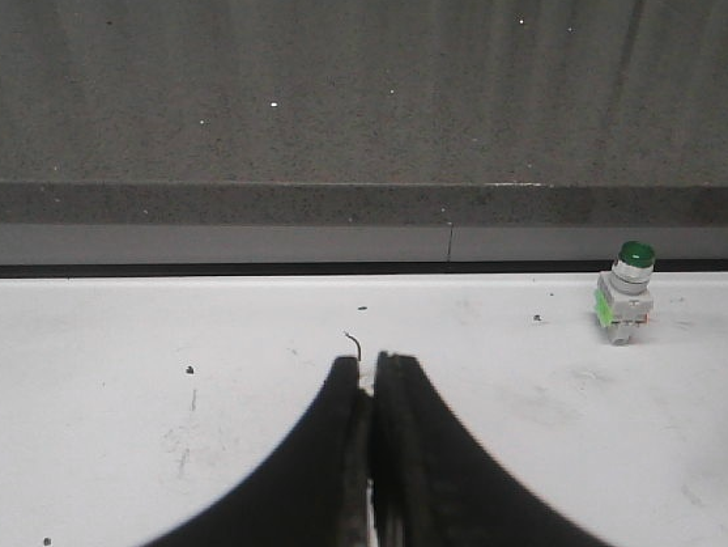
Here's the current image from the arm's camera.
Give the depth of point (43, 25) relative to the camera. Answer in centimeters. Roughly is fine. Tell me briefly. The distance from the camera to point (43, 25) is 80 cm.
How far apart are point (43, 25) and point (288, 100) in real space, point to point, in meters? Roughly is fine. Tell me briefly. Point (43, 25) and point (288, 100) are 0.38 m apart.
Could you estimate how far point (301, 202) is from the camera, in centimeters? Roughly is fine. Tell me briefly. The z-distance from the camera to point (301, 202) is 52 cm.
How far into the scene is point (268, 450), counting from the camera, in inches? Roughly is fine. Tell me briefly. The range from the camera to point (268, 450) is 17 in.
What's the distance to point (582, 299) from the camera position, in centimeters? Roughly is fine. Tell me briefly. From where the picture was taken, point (582, 299) is about 55 cm away.
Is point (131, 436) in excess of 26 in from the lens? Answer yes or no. No.
